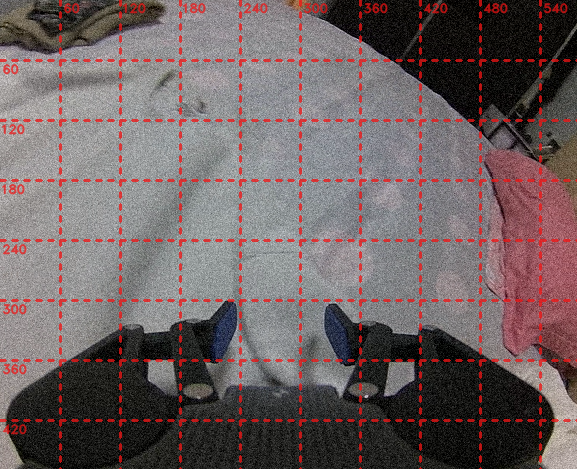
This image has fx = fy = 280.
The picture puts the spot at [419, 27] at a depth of 137.2 cm.
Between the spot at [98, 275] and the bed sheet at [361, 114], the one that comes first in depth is the spot at [98, 275].
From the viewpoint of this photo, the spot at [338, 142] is 40.9 cm away.
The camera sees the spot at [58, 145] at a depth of 22.5 cm.
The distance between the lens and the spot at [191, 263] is 22.5 cm.
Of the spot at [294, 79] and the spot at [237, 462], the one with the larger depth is the spot at [294, 79].
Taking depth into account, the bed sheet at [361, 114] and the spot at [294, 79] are 14.8 cm apart.
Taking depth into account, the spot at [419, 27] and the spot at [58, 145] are 209.1 cm apart.
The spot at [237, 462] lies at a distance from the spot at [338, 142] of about 42.3 cm.
